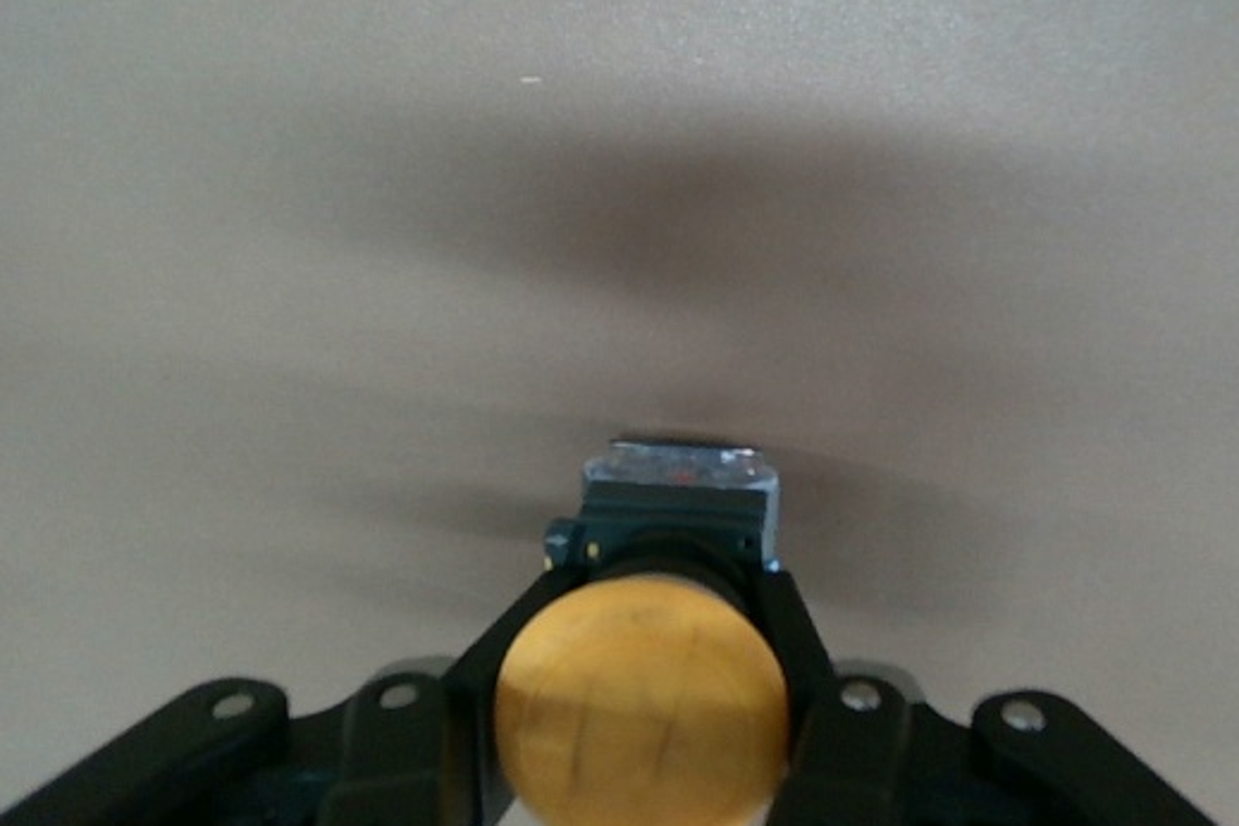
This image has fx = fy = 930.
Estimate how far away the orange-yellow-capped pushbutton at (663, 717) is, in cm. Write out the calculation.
True size ≈ 3.7 cm
Endpoints: (495, 717), (786, 717)
Apparent size = 786 − 495 = 291 px
Depth = focal length × true size / apparent size = 930 × 3.7 / 291 = 11.8 cm
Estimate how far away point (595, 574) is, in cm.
14.1
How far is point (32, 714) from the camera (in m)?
0.218
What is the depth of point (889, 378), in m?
0.192
